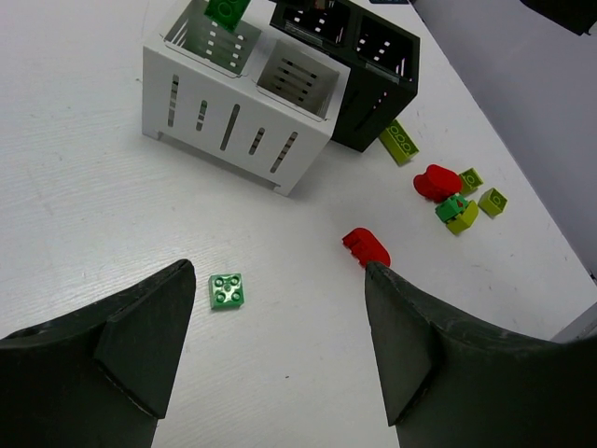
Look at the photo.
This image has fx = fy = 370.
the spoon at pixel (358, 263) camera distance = Not in frame.
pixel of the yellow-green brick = (398, 142)
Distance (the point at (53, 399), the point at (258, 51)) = 36.4 centimetres.
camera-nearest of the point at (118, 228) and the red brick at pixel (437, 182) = The point at (118, 228).
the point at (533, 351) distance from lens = 4.4 centimetres.
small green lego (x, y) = (226, 290)
